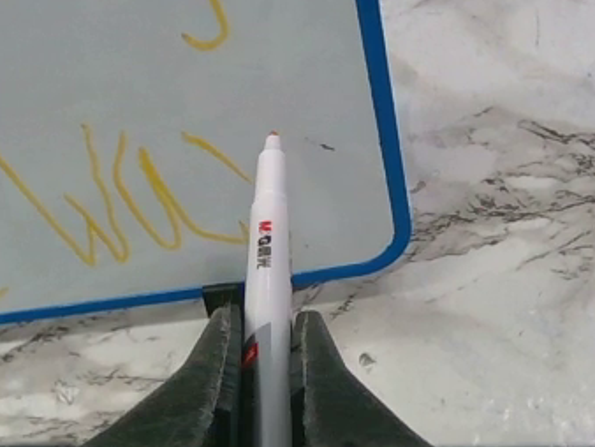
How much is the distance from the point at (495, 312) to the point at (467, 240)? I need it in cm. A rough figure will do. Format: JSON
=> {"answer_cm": 3}
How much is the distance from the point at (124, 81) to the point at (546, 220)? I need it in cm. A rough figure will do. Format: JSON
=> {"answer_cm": 16}
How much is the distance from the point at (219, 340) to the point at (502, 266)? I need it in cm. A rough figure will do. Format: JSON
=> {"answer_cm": 16}
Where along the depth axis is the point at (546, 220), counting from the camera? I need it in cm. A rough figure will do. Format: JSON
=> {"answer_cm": 26}
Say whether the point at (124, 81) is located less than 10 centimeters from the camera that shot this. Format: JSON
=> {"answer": false}
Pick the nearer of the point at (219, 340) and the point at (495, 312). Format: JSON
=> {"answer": "point at (219, 340)"}
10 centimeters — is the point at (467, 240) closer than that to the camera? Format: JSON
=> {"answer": false}
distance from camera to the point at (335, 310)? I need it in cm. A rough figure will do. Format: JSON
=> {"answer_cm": 27}
